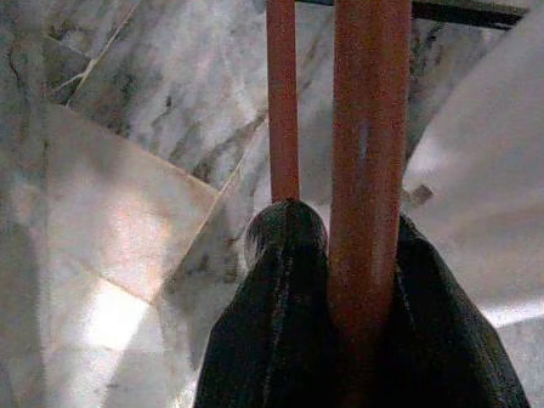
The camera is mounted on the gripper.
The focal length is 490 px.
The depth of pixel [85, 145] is 0.77 m.
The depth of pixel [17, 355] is 0.72 m.
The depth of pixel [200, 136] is 0.76 m.
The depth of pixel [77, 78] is 0.79 m.
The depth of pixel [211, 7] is 0.80 m.
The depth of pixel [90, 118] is 0.78 m.
